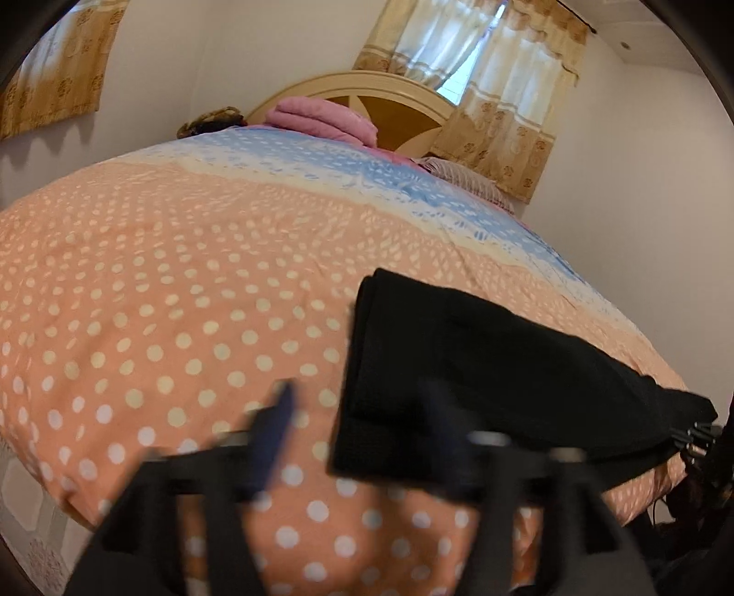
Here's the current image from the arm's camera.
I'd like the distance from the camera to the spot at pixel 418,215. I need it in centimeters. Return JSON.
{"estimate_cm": 48.7}
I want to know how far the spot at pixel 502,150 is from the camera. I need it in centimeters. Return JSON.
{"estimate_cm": 154.7}
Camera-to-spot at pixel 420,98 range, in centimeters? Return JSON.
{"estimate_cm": 140.0}
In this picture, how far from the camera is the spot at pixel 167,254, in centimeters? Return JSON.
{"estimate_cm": 18.7}
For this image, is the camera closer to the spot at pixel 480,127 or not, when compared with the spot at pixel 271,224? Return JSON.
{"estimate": false}
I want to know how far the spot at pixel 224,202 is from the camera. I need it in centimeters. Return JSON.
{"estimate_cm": 28.8}
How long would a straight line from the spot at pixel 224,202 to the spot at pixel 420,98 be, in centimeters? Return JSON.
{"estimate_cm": 176.1}
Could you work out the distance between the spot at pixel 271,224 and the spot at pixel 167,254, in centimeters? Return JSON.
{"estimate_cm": 11.8}
